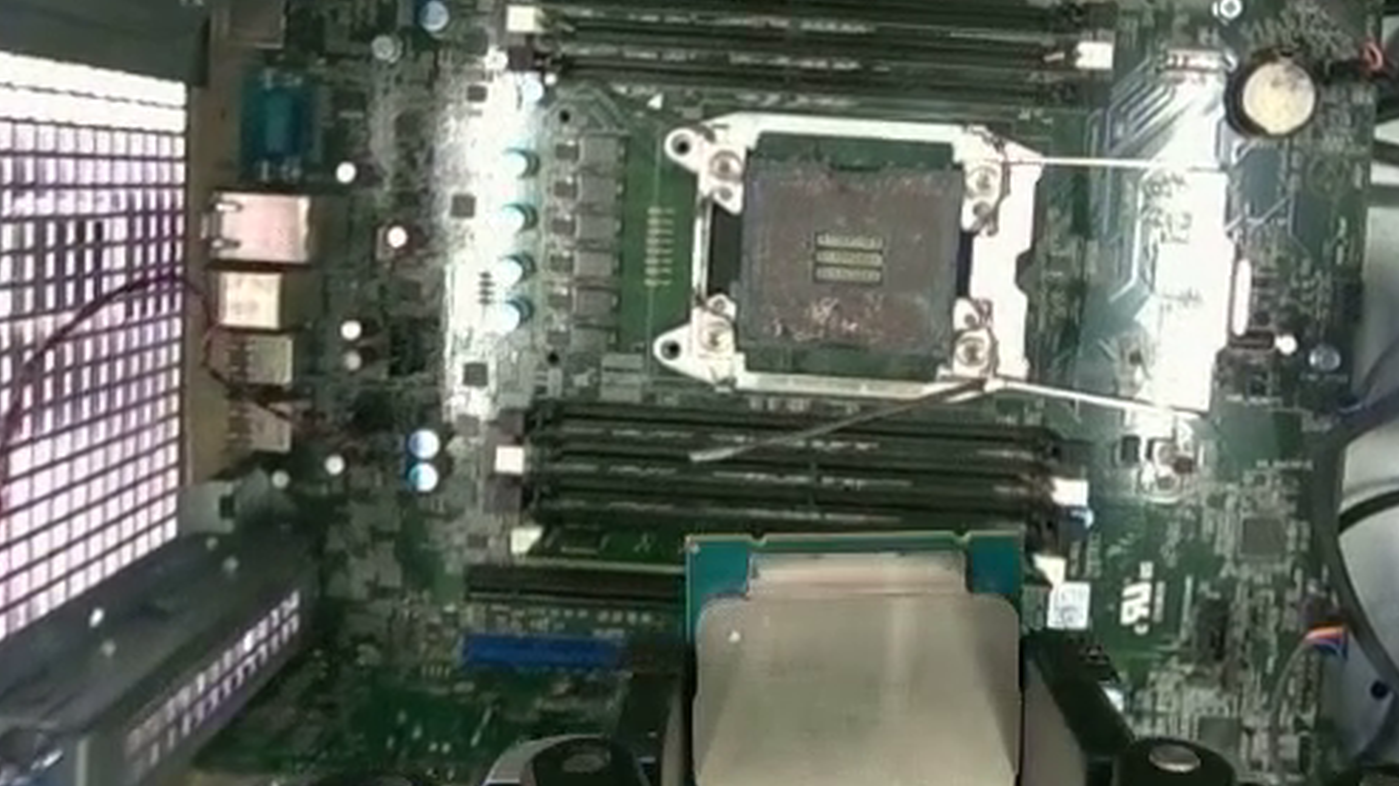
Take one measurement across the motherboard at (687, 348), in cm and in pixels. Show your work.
Real span ≈ 30.7 cm
Endpoints: (220, 341), (1350, 359)
Span in the image = sqrt((1350 - 220)^2 + (359 - 341)^2) = 1130 px
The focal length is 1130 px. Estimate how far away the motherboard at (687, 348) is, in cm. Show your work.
Depth = focal length * real span / span in the image = 1130 * 30.7 / 1130 = 30.7 cm
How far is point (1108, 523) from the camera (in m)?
0.317
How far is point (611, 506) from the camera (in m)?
0.312
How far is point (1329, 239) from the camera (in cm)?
31.3
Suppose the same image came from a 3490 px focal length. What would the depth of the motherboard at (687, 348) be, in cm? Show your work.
Depth = focal length * real span / span in the image = 3490 * 30.7 / 1130 = 94.8 cm
